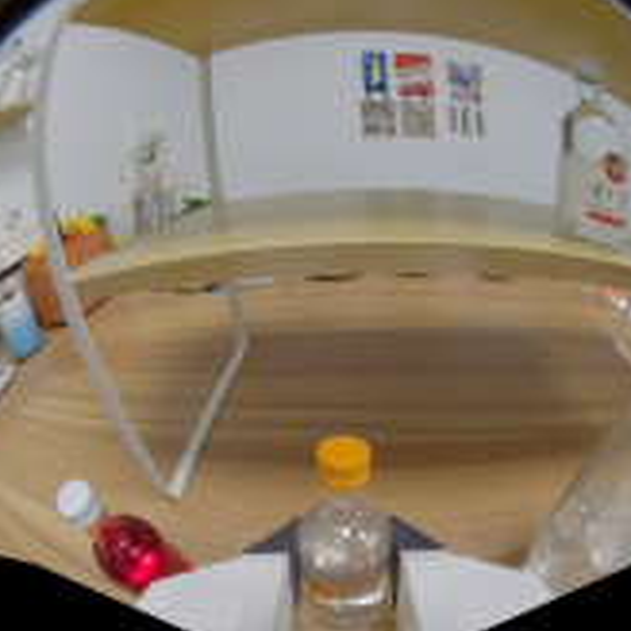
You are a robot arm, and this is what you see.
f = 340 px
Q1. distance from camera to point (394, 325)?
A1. Measured from the camera, point (394, 325) is 15.2 in away.

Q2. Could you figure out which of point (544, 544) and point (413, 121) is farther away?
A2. Measured from the camera, the farther of point (544, 544) and point (413, 121) is point (413, 121).

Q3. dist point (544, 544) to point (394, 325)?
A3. The distance separating point (544, 544) and point (394, 325) is roughly 12.0 in.

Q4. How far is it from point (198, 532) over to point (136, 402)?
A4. The real-world distance between point (198, 532) and point (136, 402) is approximately 6.7 in.

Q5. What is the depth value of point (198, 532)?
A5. Relative to the camera, point (198, 532) sits at a depth of 6.6 in.

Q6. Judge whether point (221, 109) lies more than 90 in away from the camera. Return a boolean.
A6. false

